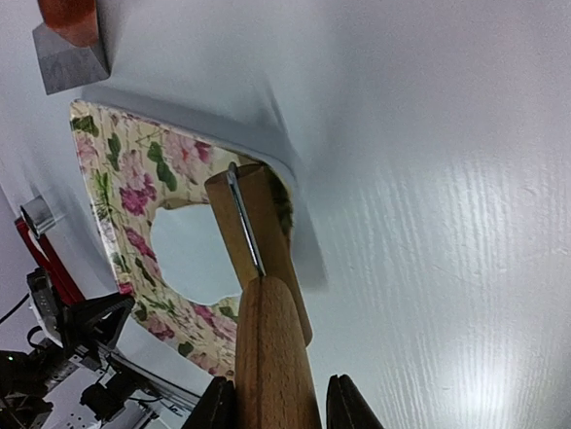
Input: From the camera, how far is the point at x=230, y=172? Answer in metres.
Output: About 0.142 metres
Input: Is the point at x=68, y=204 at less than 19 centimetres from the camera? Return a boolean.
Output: False
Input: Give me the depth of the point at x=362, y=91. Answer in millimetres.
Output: About 134 millimetres
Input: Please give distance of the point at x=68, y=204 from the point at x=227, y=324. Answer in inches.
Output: About 10.3 inches
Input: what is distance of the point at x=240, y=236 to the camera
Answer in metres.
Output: About 0.147 metres
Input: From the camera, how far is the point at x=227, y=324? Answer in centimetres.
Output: About 29.0 centimetres
